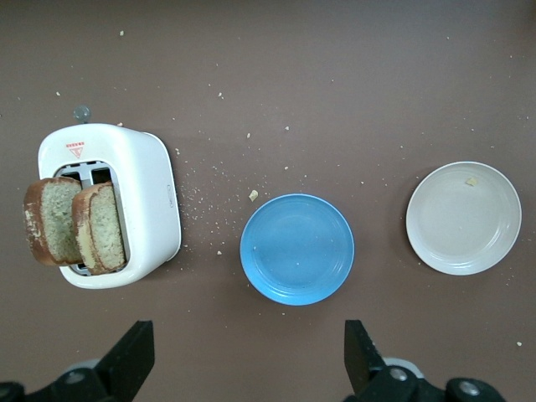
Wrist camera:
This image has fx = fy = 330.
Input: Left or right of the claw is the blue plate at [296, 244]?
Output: right
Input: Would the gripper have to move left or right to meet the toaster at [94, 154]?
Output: left
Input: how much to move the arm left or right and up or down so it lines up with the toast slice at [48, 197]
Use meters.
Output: left by 0.241, up by 0.053
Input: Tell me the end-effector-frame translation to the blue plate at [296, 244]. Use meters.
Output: right by 0.056, down by 0.046, forward by 0.413
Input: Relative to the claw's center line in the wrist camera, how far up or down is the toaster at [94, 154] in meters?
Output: up by 0.104
